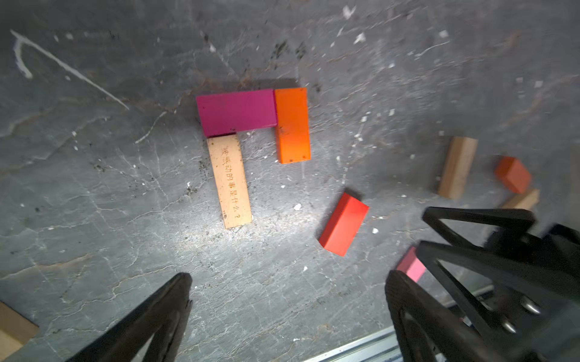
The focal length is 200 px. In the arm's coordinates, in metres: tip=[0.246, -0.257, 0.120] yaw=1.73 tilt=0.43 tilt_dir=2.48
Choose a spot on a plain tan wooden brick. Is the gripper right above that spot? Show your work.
Plain tan wooden brick: at (464, 145)
Where the gripper would land: (252, 208)
Error right in the picture: about 0.264 m
Error up in the picture: about 0.054 m
Picture right, in the arm's axes = (cos(yaw), sin(yaw)) = (cos(1.73), sin(1.73)) = (-0.159, 0.987)
Picture up, in the arm's axes = (-sin(yaw), cos(yaw)) = (-0.987, -0.159)
Move = error right * picture right + error up * picture up = 0.264 * (-0.159, 0.987) + 0.054 * (-0.987, -0.159) = (-0.095, 0.252) m
New position = tip + move = (0.246, -0.257) + (-0.095, 0.252) = (0.151, -0.005) m
Length of the move = sqrt((-0.095)^2 + 0.252^2) = 0.269 m
Lined up (within 0.02 m)? 0.269 >= 0.02, so no
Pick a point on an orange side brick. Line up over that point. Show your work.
Orange side brick: at (293, 134)
Where the gripper would land: (252, 208)
Error right in the picture: about 0.035 m
Error up in the picture: about 0.065 m
Picture right, in the arm's axes = (cos(yaw), sin(yaw)) = (cos(1.73), sin(1.73)) = (-0.159, 0.987)
Picture up, in the arm's axes = (-sin(yaw), cos(yaw)) = (-0.987, -0.159)
Move = error right * picture right + error up * picture up = 0.035 * (-0.159, 0.987) + 0.065 * (-0.987, -0.159) = (-0.070, 0.024) m
New position = tip + move = (0.246, -0.257) + (-0.070, 0.024) = (0.176, -0.233) m
Length of the move = sqrt((-0.070)^2 + 0.024^2) = 0.074 m
Lined up before moving (within 0.02 m)? 0.074 >= 0.02, so no
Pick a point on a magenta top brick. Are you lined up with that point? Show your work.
Magenta top brick: at (240, 111)
Where the gripper would land: (252, 208)
Error right in the picture: about -0.010 m
Error up in the picture: about 0.084 m
Picture right, in the arm's axes = (cos(yaw), sin(yaw)) = (cos(1.73), sin(1.73)) = (-0.159, 0.987)
Picture up, in the arm's axes = (-sin(yaw), cos(yaw)) = (-0.987, -0.159)
Move = error right * picture right + error up * picture up = -0.010 * (-0.159, 0.987) + 0.084 * (-0.987, -0.159) = (-0.081, -0.023) m
New position = tip + move = (0.246, -0.257) + (-0.081, -0.023) = (0.165, -0.280) m
Length of the move = sqrt((-0.081)^2 + (-0.023)^2) = 0.084 m
Lined up (within 0.02 m)? 0.084 >= 0.02, so no
